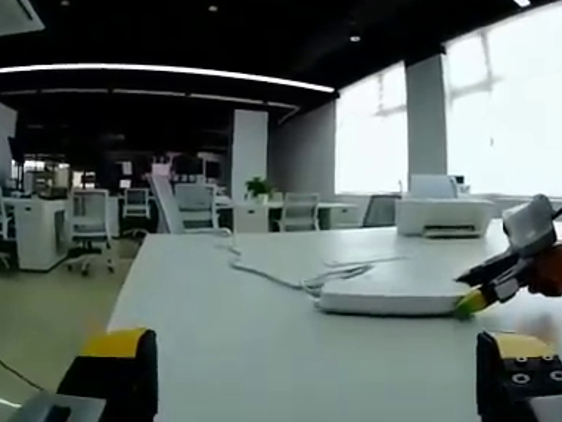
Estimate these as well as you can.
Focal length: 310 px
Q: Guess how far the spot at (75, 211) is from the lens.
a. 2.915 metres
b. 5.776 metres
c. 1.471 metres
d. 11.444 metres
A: a
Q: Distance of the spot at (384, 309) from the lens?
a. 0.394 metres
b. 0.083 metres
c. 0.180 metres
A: a
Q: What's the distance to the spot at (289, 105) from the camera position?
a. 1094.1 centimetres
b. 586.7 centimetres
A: b
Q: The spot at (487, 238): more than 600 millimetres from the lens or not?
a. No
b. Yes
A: b
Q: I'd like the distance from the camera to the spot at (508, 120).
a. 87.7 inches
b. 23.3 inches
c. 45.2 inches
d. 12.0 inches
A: a
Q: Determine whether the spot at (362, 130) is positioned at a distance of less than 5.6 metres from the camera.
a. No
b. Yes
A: b
